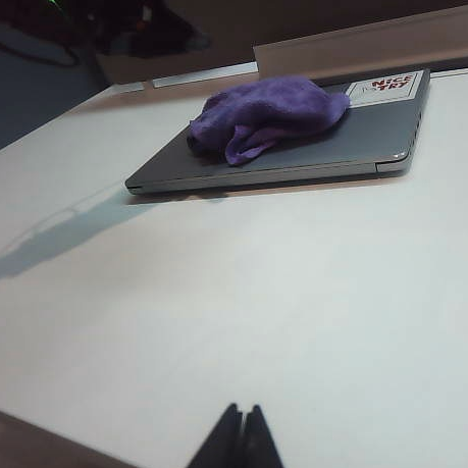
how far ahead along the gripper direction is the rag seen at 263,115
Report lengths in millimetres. The gripper's remaining advance to be level with the rag seen at 263,115 is 419 millimetres.
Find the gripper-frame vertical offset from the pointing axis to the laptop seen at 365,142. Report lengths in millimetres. The gripper's vertical error to the laptop seen at 365,142, expressed in its own frame, is 71 millimetres down.
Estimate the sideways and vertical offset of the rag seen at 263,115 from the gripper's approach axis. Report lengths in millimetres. The sideways and vertical offset from the gripper's axis to the rag seen at 263,115 is 27 millimetres left and 58 millimetres down.
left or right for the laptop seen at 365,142 Compared with the jaws, the laptop seen at 365,142 is off to the right.
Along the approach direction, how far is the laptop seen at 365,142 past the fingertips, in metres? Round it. To be level with the laptop seen at 365,142, the gripper must still advance 0.38 metres.
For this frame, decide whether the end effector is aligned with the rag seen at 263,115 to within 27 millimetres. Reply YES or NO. NO
